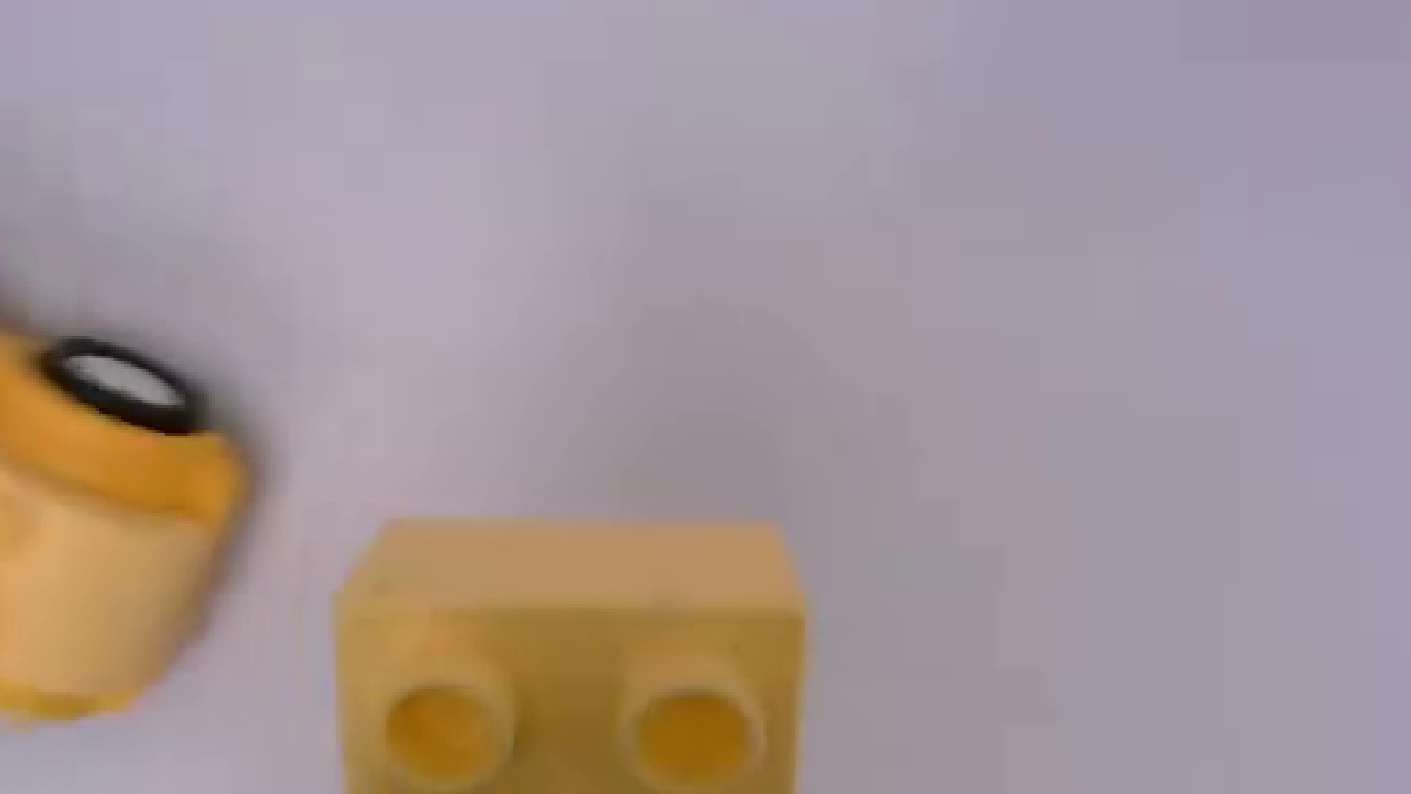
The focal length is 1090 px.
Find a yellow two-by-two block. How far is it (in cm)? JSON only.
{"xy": [571, 696], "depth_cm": 7.3}
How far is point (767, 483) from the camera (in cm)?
18.8
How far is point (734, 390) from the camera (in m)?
0.18
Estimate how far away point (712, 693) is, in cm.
7.1
